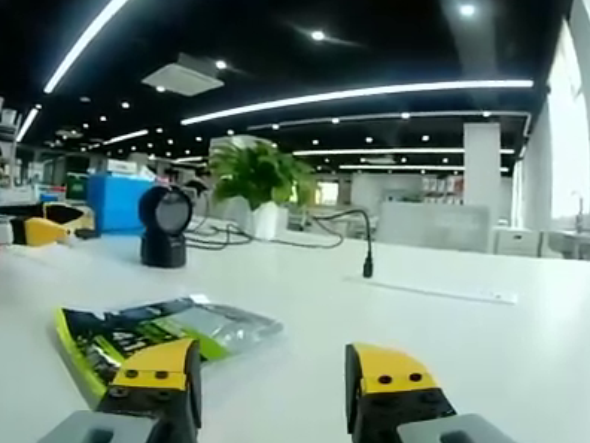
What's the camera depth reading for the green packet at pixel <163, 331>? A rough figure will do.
Roughly 22cm.
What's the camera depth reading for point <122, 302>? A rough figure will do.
Roughly 30cm.
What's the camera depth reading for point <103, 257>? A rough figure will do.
Roughly 48cm.
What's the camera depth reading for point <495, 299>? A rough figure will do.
Roughly 39cm.
